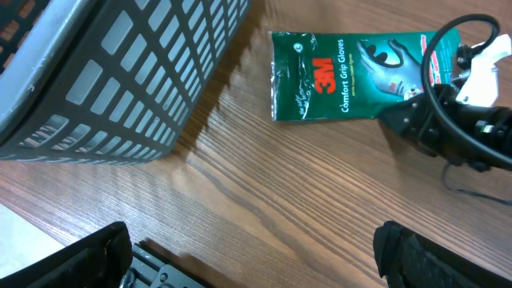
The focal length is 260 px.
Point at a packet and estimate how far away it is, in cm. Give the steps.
Position in the image: (346, 75)
Endpoints: (353, 34), (353, 118)
Apparent span = 118 − 34 = 84 px
Actual span ≈ 12.9 cm
Distance from the camera = focal length × actual span / apparent span = 260 × 12.9 / 84 = 39.9 cm
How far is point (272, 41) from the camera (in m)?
0.388
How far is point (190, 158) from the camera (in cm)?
38.2
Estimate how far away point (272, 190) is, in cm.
36.9
